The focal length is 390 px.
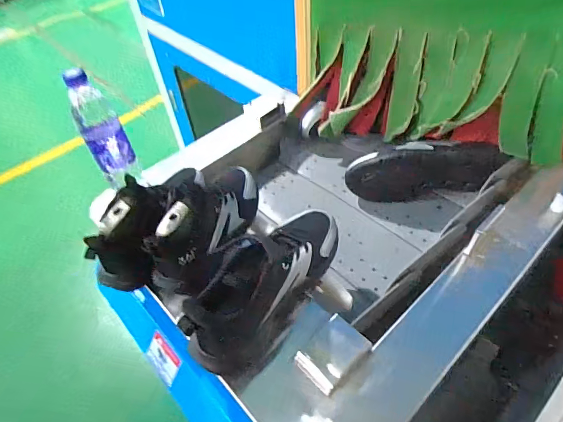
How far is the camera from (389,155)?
0.689 metres

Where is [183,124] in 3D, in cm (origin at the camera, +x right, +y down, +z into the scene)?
(-40.0, -35.2, 160.1)

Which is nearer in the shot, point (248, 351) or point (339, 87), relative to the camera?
point (248, 351)

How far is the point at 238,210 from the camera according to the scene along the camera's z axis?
65.4cm

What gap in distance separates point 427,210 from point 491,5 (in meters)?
0.358

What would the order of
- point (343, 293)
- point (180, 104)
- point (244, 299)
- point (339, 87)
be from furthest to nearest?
point (180, 104), point (339, 87), point (343, 293), point (244, 299)

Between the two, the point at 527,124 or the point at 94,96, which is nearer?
the point at 94,96

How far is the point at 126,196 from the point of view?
577 mm

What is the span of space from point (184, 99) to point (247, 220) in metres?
0.990

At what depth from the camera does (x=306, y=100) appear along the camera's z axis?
2.748 ft

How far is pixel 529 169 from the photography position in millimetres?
715

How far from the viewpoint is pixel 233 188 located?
64.5 cm

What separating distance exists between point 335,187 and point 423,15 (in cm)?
34.6

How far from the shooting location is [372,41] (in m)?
0.742

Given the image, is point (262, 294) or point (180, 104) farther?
point (180, 104)

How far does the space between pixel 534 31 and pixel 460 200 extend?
30.4 cm

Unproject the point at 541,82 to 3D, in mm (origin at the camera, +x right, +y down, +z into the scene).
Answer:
(449, -222, 677)

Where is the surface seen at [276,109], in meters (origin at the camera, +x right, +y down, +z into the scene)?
(-0.011, -0.221, 0.857)

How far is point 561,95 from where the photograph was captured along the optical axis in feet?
2.221

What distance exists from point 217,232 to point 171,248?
0.081 m

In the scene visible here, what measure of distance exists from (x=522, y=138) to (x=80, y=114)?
73.6cm

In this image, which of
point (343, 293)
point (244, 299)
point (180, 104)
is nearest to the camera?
point (244, 299)

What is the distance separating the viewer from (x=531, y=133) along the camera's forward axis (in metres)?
0.704
